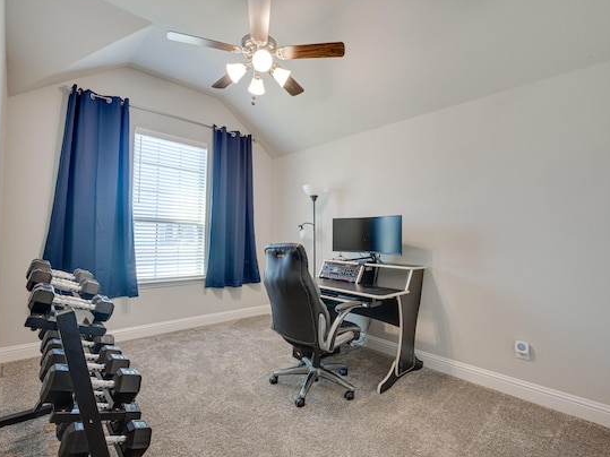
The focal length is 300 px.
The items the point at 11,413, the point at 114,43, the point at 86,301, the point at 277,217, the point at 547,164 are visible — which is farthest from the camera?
the point at 277,217

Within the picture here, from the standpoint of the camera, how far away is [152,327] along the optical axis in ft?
11.5

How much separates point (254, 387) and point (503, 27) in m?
3.18

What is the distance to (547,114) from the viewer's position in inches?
89.8

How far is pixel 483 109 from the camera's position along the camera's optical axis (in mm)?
2581

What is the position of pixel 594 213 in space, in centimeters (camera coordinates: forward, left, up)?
(208, -192, 10)

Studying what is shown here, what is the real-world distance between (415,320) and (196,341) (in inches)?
91.6

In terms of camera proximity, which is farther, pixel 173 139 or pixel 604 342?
pixel 173 139

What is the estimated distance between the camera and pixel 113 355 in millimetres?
1299

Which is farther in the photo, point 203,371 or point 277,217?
point 277,217

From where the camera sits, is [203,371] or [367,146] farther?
[367,146]

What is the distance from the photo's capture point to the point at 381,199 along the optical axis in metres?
3.30

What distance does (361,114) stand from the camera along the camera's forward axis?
3291 millimetres

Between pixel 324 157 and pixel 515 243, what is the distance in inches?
92.1

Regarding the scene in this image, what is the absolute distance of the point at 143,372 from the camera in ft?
8.34

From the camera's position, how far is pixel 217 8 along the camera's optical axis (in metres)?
2.48

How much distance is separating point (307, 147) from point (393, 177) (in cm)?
145

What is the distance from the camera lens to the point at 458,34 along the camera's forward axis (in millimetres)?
2289

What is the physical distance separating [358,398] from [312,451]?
68cm

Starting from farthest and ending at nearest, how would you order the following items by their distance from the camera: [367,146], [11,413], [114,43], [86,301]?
[367,146] → [114,43] → [11,413] → [86,301]

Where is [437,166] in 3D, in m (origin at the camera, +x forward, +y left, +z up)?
(2.85, -1.22, 0.57)

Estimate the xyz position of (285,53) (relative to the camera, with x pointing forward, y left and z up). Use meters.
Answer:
(2.22, 0.14, 1.28)

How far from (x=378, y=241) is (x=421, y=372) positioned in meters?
1.24
